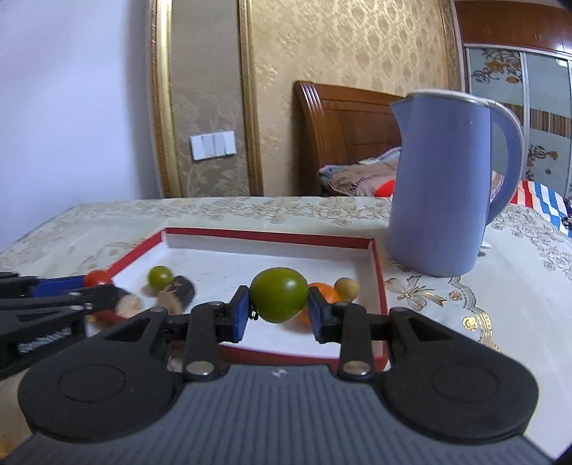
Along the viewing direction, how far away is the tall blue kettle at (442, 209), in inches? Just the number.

11.2

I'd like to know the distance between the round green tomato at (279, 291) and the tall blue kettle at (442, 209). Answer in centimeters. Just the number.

25.9

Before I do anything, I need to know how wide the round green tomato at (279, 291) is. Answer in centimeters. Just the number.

3.1

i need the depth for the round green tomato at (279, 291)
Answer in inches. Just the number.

5.2

